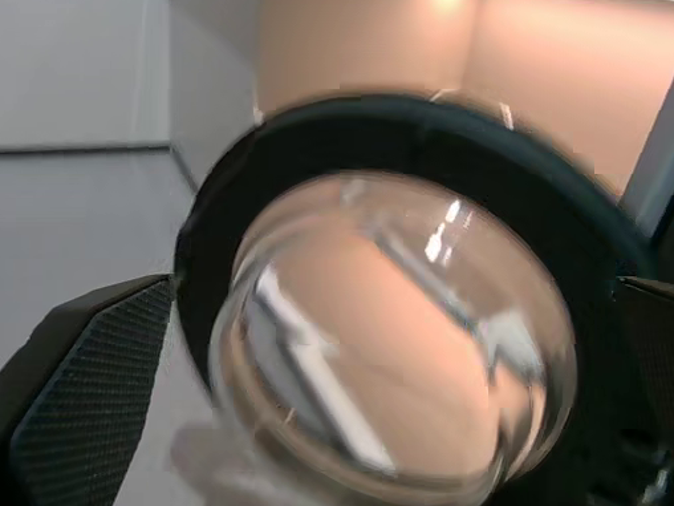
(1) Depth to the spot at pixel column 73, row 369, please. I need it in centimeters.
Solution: About 7.4cm.
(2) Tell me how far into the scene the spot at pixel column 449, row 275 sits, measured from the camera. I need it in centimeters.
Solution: The spot at pixel column 449, row 275 sits about 35.6cm away.
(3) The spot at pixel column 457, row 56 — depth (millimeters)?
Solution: The depth is 1073mm.
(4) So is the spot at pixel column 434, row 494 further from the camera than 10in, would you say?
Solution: Yes.
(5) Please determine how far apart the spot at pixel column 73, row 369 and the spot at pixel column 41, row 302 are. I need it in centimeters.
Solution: approx 106.4cm
